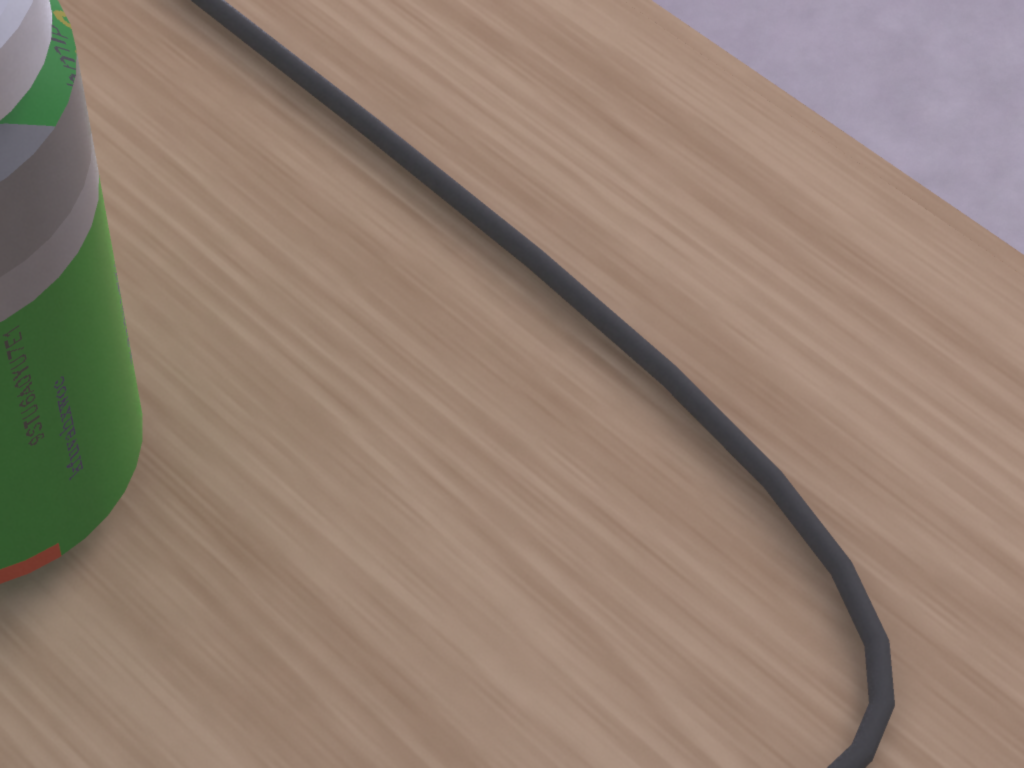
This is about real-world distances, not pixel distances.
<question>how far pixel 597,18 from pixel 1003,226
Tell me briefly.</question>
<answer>Straight line: 213.9 cm.</answer>
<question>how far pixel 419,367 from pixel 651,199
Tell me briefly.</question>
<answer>Straight line: 5.6 cm.</answer>
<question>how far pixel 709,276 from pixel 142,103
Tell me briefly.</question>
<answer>Straight line: 11.2 cm.</answer>
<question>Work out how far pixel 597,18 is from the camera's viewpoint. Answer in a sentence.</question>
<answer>It's roughly 51.2 cm from the lens.</answer>
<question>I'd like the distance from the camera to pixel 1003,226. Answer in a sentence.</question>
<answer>Its depth is about 260.0 cm.</answer>
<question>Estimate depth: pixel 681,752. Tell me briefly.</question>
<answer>40.7 cm, roughly.</answer>
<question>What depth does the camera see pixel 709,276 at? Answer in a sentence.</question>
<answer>The depth is 47.0 cm.</answer>
